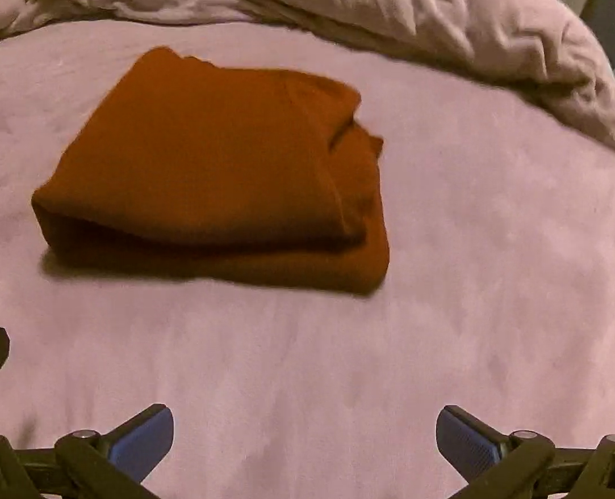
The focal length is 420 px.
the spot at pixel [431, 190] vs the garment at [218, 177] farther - The spot at pixel [431, 190]
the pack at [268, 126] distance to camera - Pack not visible
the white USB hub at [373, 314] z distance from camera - No white USB hub visible
